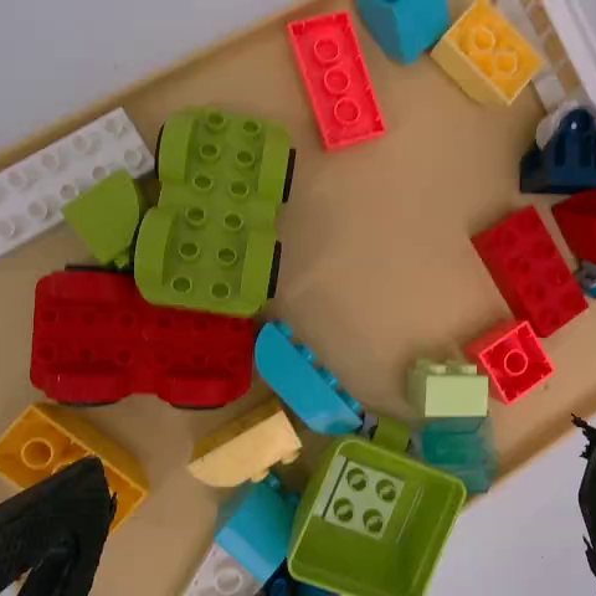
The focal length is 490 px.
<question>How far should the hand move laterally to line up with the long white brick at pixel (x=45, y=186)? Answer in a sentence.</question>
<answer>The lateral move that lines the hand up with the long white brick at pixel (x=45, y=186) is 13.7 centimetres to the left.</answer>
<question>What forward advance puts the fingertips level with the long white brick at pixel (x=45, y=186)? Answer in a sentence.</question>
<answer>The approach-axis offset between the TCP and the long white brick at pixel (x=45, y=186) is 15.1 centimetres.</answer>
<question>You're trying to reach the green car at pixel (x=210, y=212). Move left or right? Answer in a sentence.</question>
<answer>To bring the tool in line with the green car at pixel (x=210, y=212), nudge it left.</answer>
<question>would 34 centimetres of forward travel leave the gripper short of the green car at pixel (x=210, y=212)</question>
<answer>no</answer>
